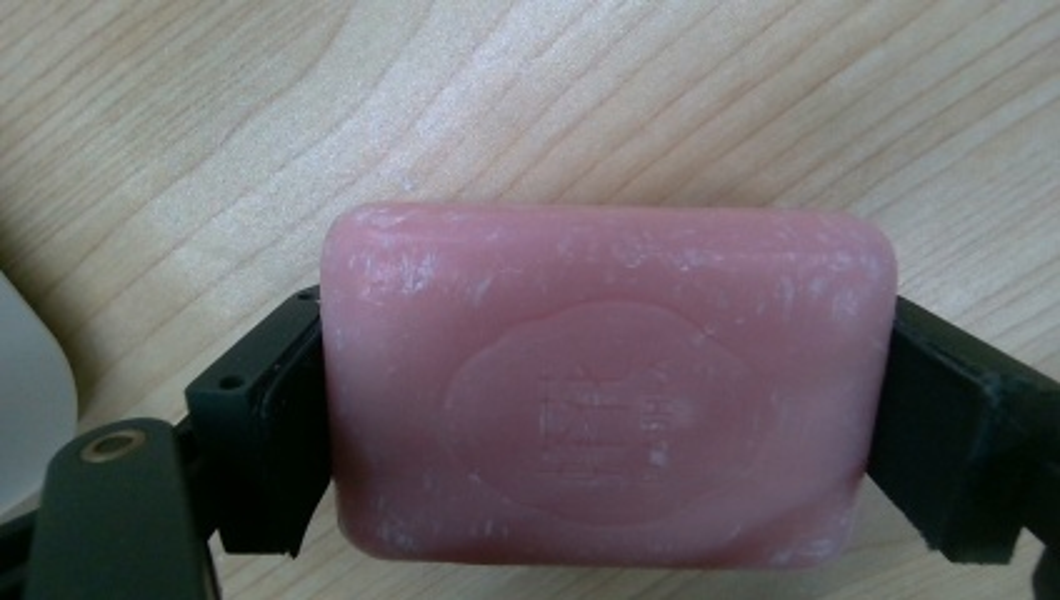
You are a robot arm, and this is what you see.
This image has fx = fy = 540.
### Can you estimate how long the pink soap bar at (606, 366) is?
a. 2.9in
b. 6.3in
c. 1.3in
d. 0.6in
a

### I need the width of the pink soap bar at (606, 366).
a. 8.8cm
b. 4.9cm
b

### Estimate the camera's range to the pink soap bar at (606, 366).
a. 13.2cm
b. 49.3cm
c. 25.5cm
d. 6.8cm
d

